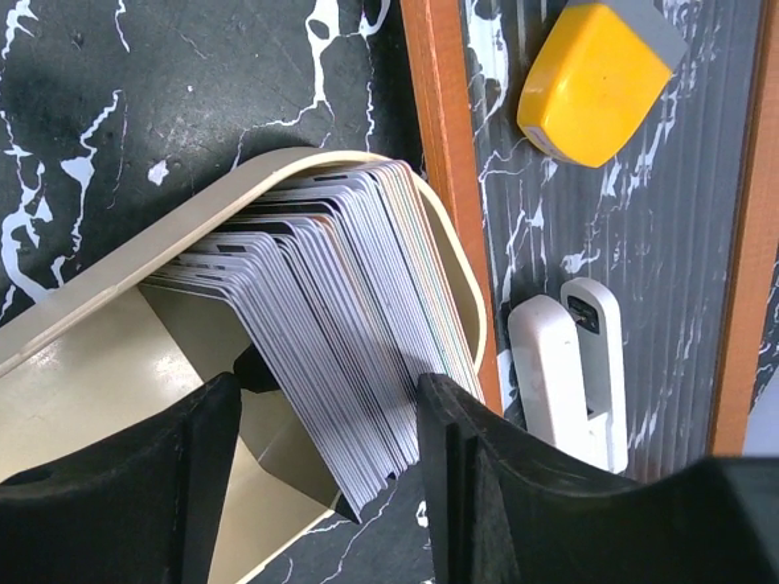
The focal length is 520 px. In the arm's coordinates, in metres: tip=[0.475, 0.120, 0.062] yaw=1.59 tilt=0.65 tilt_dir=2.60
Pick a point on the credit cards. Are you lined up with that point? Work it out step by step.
Credit cards: at (329, 344)
Where the gripper would land if lowered vertically: (328, 380)
Error right in the image ≈ -0.004 m
Error up in the image ≈ 0.017 m
Image right, in the arm's axes = (cos(yaw), sin(yaw)) = (cos(1.59), sin(1.59)) = (-0.019, 1.000)
Image up, in the arm's axes = (-sin(yaw), cos(yaw)) = (-1.000, -0.019)
Move = error right · image right + error up · image up = -0.004 · (-0.019, 1.000) + 0.017 · (-1.000, -0.019) = (-0.017, -0.004) m
Target = tip + move = (0.475, 0.120) + (-0.017, -0.004) = (0.458, 0.116) m
Length of the move = √((-0.017)² + (-0.004)²) = 0.017 m
Lined up (within 0.02 m)? 0.017 < 0.02, so yes
